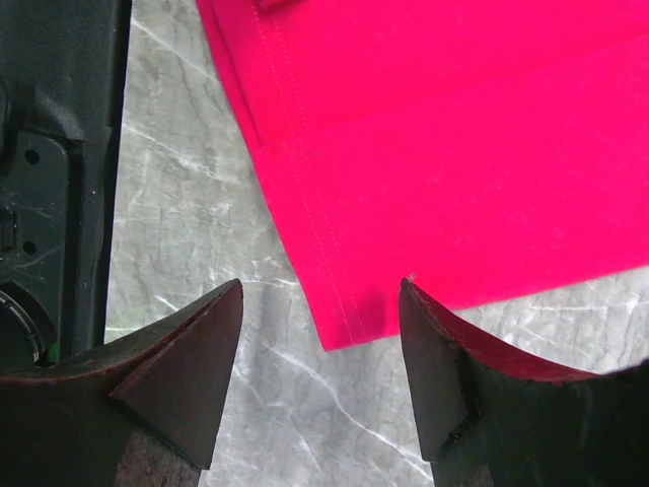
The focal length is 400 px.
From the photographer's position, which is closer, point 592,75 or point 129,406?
point 129,406

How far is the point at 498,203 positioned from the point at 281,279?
10.2 cm

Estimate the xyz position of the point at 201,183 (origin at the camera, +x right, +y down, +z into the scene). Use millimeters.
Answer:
(-57, -25, 174)

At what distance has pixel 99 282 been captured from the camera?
18.7 cm

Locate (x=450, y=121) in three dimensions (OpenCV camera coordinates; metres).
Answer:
(0.049, -0.049, 0.163)

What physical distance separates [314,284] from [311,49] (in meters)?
0.098

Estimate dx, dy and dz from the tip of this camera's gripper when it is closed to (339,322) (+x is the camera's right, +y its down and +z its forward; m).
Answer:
(0.008, 0.019, 0.035)

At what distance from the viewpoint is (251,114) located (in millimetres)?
164

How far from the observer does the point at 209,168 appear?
173mm

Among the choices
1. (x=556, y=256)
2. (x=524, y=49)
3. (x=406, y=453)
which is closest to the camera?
(x=524, y=49)

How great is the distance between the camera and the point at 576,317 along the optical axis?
188 mm

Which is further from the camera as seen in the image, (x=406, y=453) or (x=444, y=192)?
(x=406, y=453)

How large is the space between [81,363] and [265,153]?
0.113 meters

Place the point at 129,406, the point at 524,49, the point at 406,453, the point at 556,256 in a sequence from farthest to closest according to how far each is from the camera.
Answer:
the point at 406,453 → the point at 556,256 → the point at 524,49 → the point at 129,406

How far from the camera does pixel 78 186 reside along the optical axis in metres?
0.176

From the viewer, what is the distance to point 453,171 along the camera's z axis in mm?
168

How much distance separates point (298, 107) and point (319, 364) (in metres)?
0.121

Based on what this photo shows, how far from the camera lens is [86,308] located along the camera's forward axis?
0.624 feet

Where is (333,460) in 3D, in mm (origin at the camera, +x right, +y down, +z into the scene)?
(0, 117, 213)

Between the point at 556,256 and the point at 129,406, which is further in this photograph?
the point at 556,256

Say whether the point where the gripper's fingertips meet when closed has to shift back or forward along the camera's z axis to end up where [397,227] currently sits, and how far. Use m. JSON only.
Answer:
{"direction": "forward", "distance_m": 0.025}

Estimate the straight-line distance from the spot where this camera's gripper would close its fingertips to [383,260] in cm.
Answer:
4.2

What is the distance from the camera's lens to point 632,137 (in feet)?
0.534

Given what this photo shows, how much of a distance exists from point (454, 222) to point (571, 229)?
0.052m

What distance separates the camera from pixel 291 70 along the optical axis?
6.28 inches

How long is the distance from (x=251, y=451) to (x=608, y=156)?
222 millimetres

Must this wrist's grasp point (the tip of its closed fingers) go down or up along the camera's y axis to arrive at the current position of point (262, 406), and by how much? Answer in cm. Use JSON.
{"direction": "down", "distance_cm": 6.6}
